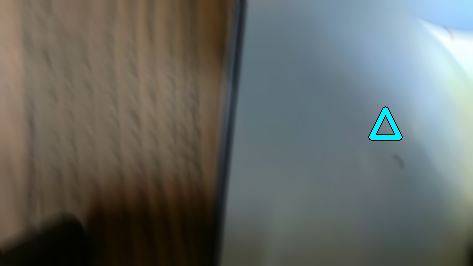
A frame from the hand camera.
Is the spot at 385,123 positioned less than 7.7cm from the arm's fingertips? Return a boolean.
true

